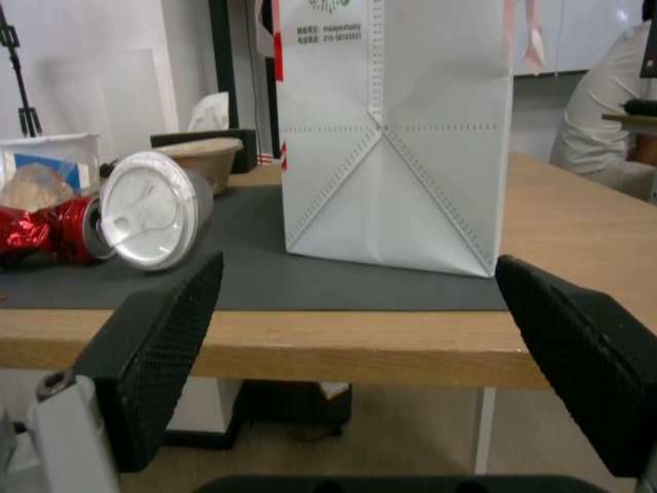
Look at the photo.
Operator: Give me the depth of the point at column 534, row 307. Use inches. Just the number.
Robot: 3.8
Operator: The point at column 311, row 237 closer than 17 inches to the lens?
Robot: yep
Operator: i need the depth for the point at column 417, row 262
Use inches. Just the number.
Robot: 11.2
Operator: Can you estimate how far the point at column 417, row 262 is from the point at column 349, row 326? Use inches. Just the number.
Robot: 3.5
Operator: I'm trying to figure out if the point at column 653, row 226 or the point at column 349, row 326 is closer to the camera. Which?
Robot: point at column 349, row 326
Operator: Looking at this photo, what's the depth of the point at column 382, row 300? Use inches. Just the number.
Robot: 9.9
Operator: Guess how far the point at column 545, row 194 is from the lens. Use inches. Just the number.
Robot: 17.9
